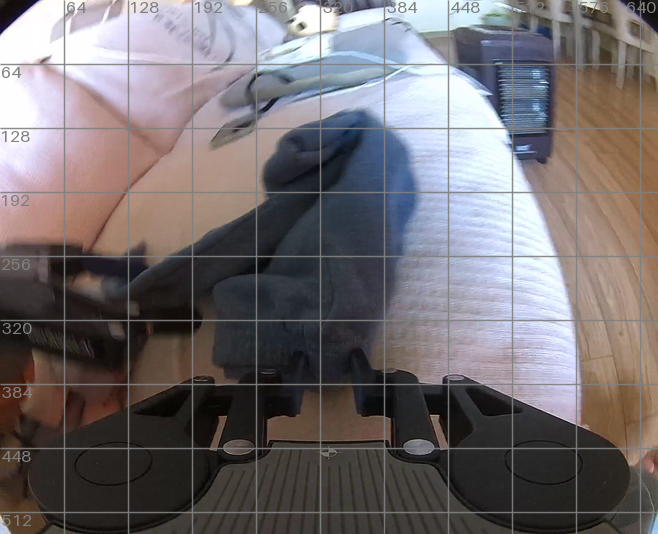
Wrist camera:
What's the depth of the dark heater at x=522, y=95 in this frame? Depth: 0.599m.
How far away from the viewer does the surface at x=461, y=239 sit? About 0.196m.
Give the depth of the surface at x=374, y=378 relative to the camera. Roughly 0.096m.
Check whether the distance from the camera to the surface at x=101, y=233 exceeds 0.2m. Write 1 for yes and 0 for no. 1
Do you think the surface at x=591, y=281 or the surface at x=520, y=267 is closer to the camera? Should be the surface at x=520, y=267.
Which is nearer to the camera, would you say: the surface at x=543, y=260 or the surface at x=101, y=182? Should be the surface at x=543, y=260.
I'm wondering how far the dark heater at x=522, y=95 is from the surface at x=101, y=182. I get 1.029m.
